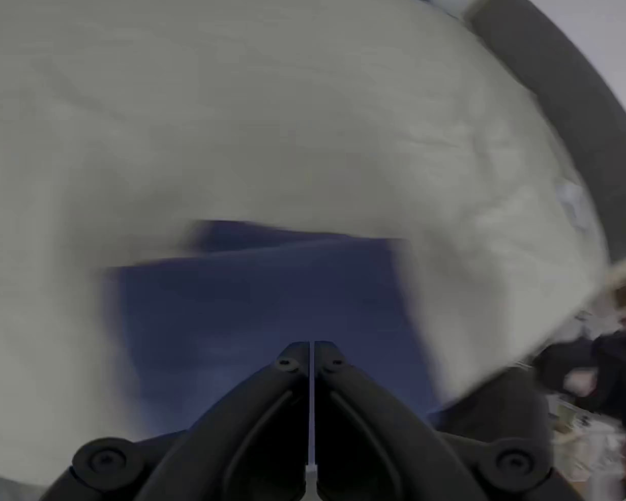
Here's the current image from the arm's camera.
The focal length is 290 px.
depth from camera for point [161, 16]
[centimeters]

23.8 centimeters

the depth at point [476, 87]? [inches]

18.2 inches

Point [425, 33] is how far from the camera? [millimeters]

482 millimeters

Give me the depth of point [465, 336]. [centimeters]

26.0 centimeters

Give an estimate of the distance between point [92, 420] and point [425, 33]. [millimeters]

790 millimeters

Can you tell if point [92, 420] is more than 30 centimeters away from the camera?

no

